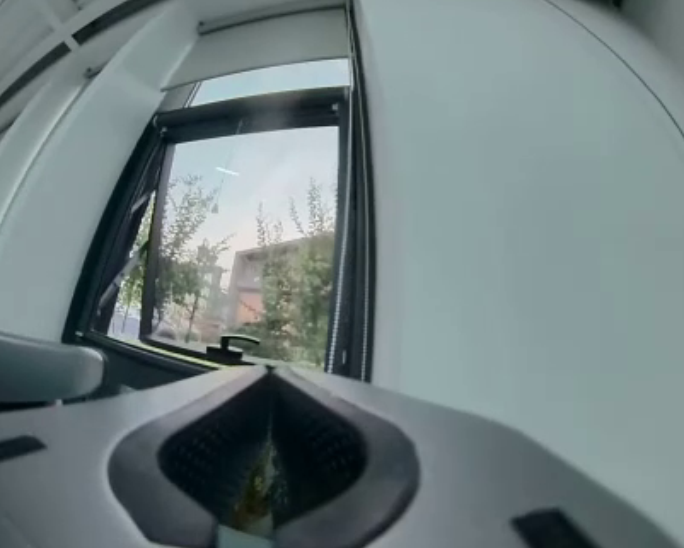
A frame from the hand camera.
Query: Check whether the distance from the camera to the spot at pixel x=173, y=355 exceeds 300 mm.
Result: Yep.
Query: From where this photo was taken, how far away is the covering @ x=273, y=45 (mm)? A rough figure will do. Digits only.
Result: 721
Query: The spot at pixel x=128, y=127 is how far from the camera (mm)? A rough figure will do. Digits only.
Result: 558
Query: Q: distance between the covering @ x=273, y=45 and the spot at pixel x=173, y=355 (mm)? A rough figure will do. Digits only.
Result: 1091
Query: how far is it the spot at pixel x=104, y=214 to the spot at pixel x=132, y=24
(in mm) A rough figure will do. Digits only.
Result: 1182
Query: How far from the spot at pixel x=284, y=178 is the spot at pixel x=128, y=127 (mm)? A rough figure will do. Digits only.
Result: 560
